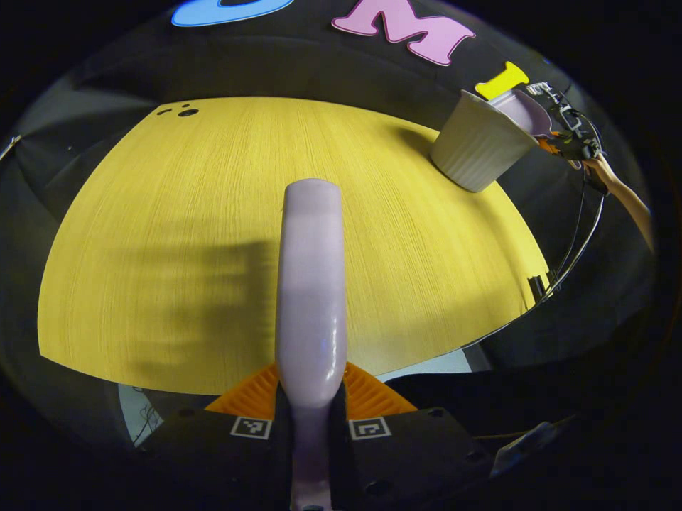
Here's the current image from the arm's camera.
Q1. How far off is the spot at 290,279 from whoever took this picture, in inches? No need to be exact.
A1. Roughly 4 in

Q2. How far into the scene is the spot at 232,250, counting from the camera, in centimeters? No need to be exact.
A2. Roughly 23 cm

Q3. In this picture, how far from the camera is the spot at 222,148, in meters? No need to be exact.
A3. Roughly 0.31 m

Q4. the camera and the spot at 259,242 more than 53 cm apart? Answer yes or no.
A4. No

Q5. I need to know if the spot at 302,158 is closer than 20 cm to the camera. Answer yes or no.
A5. No

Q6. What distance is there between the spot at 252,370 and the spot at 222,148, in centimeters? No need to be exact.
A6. Roughly 38 cm

